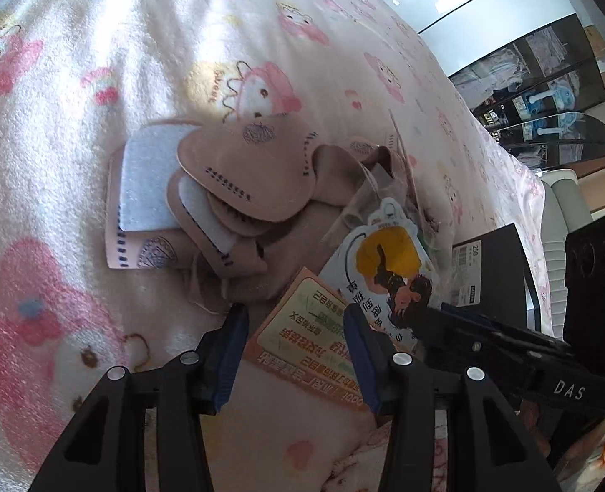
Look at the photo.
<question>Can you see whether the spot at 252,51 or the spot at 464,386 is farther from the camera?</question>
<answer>spot at 252,51</answer>
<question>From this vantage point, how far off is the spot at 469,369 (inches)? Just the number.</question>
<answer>2.5</answer>
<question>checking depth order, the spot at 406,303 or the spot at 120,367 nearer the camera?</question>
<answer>spot at 120,367</answer>
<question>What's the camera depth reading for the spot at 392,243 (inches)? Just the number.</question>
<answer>5.1</answer>
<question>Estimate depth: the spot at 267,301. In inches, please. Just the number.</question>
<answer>4.5</answer>
